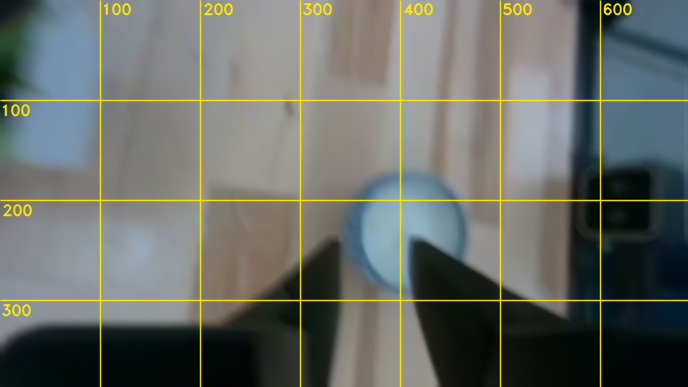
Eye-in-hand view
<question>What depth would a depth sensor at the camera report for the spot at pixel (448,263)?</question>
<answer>86 mm</answer>
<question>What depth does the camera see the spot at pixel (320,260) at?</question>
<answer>87 mm</answer>
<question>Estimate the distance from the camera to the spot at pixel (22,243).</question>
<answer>161 mm</answer>
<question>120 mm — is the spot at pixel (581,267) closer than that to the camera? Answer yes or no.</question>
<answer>No</answer>
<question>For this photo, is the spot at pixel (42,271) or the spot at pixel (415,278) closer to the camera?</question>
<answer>The spot at pixel (415,278)</answer>
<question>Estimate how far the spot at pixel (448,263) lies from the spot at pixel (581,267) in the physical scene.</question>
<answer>200 mm</answer>
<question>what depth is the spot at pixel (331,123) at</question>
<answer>206 mm</answer>
